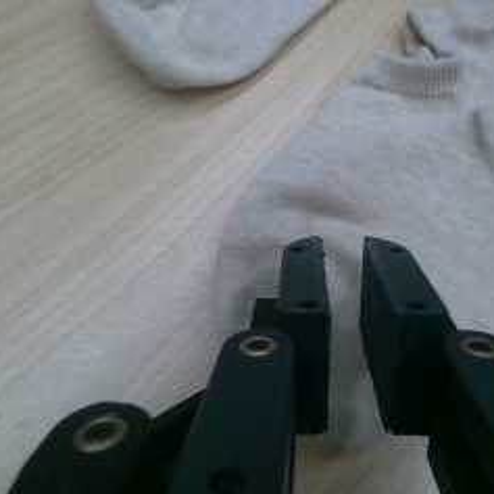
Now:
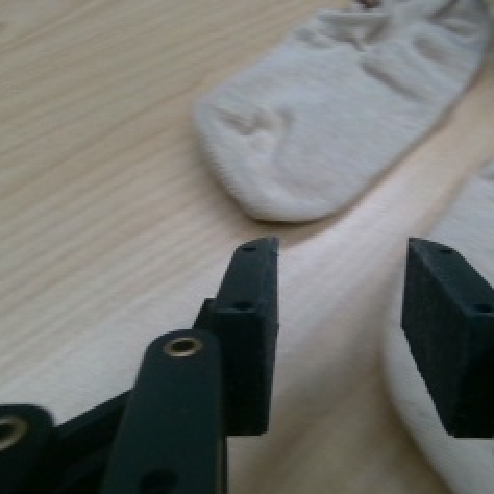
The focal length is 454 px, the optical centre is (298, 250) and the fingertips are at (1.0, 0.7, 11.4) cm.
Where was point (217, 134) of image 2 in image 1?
[120, 12]
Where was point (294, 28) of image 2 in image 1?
out of view
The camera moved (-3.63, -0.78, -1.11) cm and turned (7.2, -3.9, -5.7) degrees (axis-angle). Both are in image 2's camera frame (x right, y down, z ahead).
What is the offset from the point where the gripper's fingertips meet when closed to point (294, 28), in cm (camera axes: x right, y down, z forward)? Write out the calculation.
In image 1: out of view, so can't triangulate
Estimated depth ≈ 22.4 cm
Right of the camera = (x − centre x) × depth ÷ focal length = (294 − 298) × 22.4 ÷ 454 = -0.2 cm
Down from the camera = (y − centre y) × depth ÷ focal length = (28 − 250) × 22.4 ÷ 454 = -11.0 cm
From the fingertips = (right, down, depth) − fingertips = (-0.2, -11.0, 22.4) − (1.0, 0.7, 11.4) = (-1.2, -11.7, 11.0) cm
Between the fingers? no
